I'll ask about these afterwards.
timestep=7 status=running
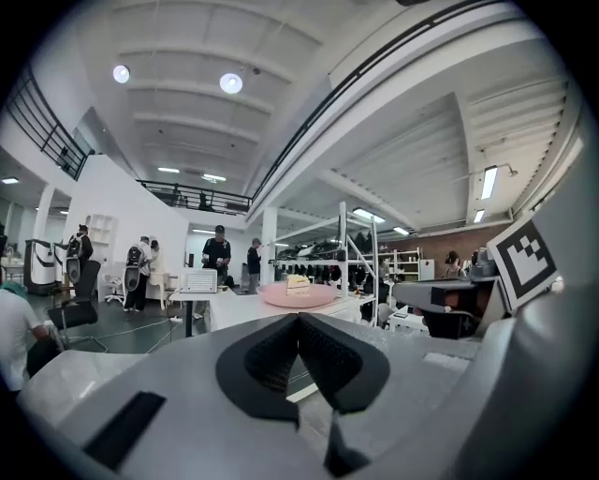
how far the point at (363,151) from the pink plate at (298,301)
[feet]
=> 7.0 feet.
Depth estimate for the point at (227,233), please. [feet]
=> 16.6 feet.
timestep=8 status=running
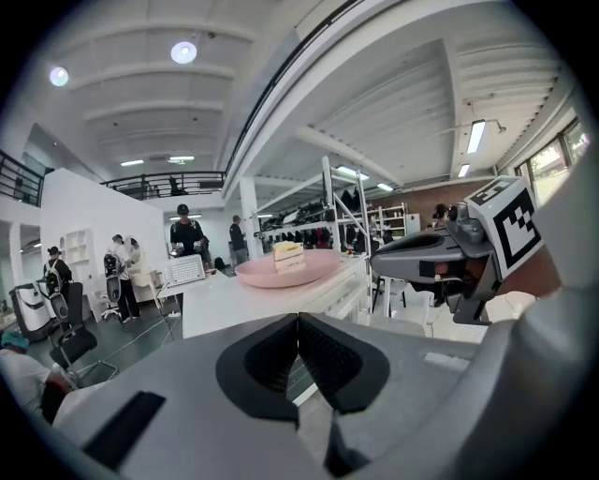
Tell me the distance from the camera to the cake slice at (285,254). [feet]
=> 0.9 feet.
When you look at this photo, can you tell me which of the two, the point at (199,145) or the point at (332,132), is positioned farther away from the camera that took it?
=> The point at (199,145).
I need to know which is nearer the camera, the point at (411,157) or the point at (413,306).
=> The point at (413,306).
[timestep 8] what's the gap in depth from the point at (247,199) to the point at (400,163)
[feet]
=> 1.3 feet.
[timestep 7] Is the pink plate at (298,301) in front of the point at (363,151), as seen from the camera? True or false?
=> True.
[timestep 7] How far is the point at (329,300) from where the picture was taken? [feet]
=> 1.2 feet.
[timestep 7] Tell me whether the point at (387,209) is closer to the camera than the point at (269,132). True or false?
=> True.
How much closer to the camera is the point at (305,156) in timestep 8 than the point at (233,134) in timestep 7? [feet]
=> 5.1 feet.
